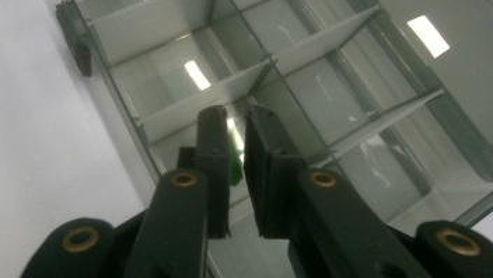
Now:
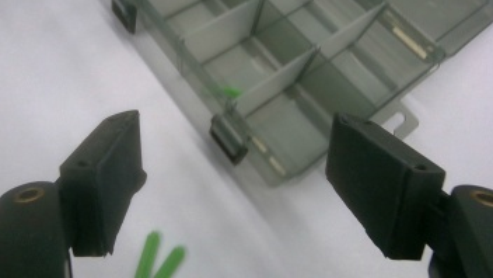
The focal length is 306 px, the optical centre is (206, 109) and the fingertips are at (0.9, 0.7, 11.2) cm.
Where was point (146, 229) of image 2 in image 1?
out of view
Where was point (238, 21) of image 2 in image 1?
[231, 88]
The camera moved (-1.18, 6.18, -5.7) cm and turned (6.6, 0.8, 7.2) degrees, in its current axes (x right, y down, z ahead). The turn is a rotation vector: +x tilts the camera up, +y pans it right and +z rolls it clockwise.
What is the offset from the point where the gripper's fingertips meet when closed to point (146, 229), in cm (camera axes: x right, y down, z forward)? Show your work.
In image 1: out of view, so can't triangulate
Estimated depth ~ 17.0 cm
Right of the camera = (x - centre x) * depth / focal length = (146 - 206) * 17.0 / 306 = -3.3 cm
Down from the camera = (y - centre y) * depth / focal length = (229 - 109) * 17.0 / 306 = 6.7 cm
From the fingertips = (right, down, depth) - fingertips = (-3.3, 6.7, 17.0) - (0.9, 0.7, 11.2) = (-4.2, 6.0, 5.8) cm
Is that point where the fingertips would close? no
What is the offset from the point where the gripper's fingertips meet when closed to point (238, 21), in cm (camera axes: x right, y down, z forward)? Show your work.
In image 1: (231, 88)
Lens distortion: small
With the camera's turn undone = (231, 88) rotated by (-6.6, -0.8, -7.2) degrees = (226, 121)
Disparity in y = 121 - 21 = 100 px
Pixels from centre = 121 - 109 = 12 px
Depth = (focal length * move down - pixels from centre * move ahead) / disparity = (306 * 6.18 - 12 * (-5.7)) / 100 = (1891.08 - (-68.4)) / 100 = 1959.48 / 100 = 19.6 cm
Right of the camera = (x - centre x) * depth / focal length = (238 - 206) * 19.6 / 306 = 2.0 cm
Down from the camera = (y - centre y) * depth / focal length = (21 - 109) * 19.6 / 306 = -5.6 cm
From the fingertips = (right, down, depth) - fingertips = (2.0, -5.6, 19.6) - (0.9, 0.7, 11.2) = (1.1, -6.3, 8.4) cm
Is that point where the fingertips would close? no
